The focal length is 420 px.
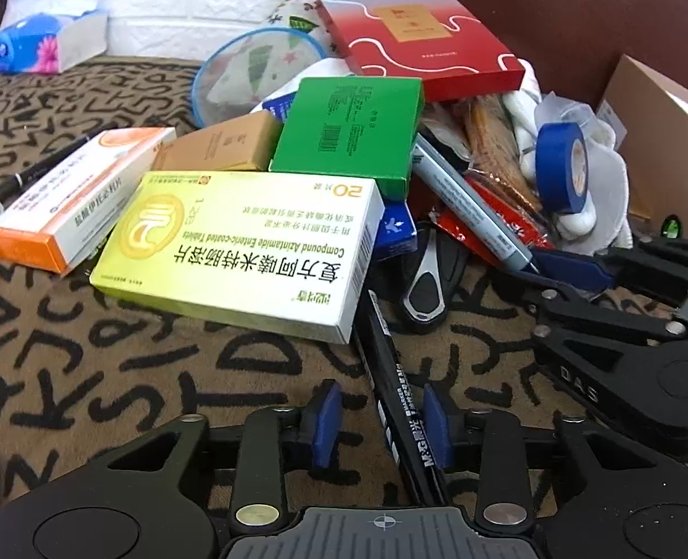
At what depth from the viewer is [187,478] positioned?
73mm

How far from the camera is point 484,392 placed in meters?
0.17

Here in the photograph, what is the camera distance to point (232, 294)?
0.500 ft

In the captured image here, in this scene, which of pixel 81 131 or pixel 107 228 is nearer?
pixel 107 228

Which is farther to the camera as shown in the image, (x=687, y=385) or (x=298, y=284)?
(x=298, y=284)

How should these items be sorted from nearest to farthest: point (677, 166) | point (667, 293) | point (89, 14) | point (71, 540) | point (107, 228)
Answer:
point (71, 540) < point (667, 293) < point (107, 228) < point (677, 166) < point (89, 14)

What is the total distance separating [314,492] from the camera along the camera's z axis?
134mm

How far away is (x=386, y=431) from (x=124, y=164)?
0.19 meters

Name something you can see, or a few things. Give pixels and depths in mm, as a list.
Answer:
- green box (350, 131): 178 mm
- red box (415, 41): 231 mm
- yellow medicine box (246, 247): 161 mm
- black marker (396, 394): 151 mm

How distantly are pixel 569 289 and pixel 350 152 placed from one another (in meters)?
0.12

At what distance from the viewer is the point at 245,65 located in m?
0.26

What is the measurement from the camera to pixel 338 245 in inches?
6.12

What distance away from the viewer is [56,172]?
20.3cm

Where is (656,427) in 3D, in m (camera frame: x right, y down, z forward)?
(0.090, 0.043, 0.092)

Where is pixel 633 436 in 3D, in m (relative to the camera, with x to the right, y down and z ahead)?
(0.090, 0.050, 0.103)

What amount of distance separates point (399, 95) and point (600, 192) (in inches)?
6.09

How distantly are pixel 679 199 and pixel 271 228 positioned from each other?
11.15 inches

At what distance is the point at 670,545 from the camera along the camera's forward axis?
0.04m
